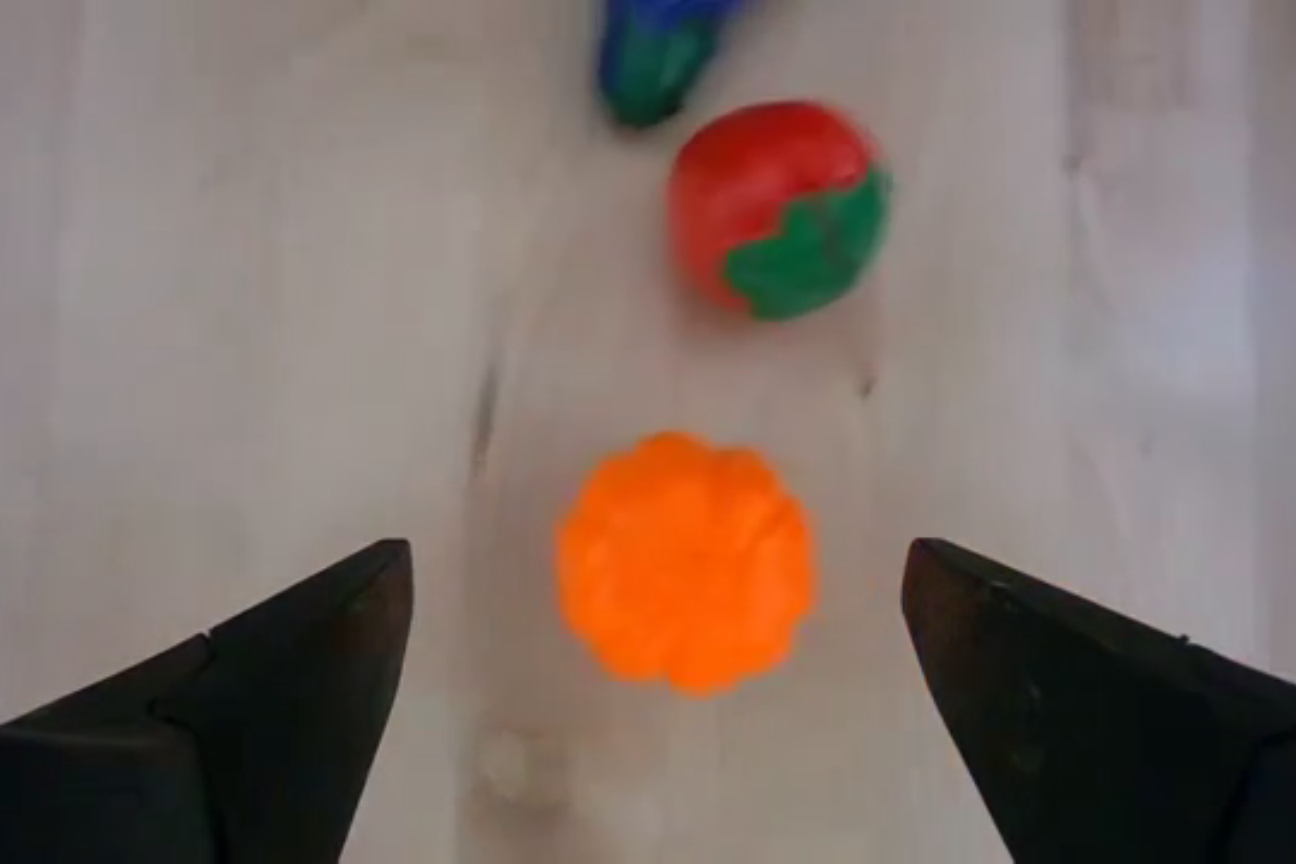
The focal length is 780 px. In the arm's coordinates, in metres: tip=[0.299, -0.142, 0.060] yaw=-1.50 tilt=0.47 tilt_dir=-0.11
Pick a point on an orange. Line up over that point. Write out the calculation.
Orange: pixel (685, 560)
Going straight down, the gripper lands at: (605, 565)
Gap right in the image ≈ 0.014 m
Gap up in the image ≈ 0.001 m
Image right, in the arm's axes = (cos(yaw), sin(yaw)) = (cos(-1.50), sin(-1.50)) = (0.071, -0.997)
Image up, in the arm's axes = (-sin(yaw), cos(yaw)) = (0.997, 0.071)
Move = gap right · image right + gap up · image up = 0.014 · (0.071, -0.997) + 0.001 · (0.997, 0.071) = (0.002, -0.014) m
Target = tip + move = (0.299, -0.142) + (0.002, -0.014) = (0.301, -0.156) m
Length of the move = √(0.002² + (-0.014)²) = 0.014 m
Lined up before the move (within 0.02 m)? 0.014 < 0.02, so yes
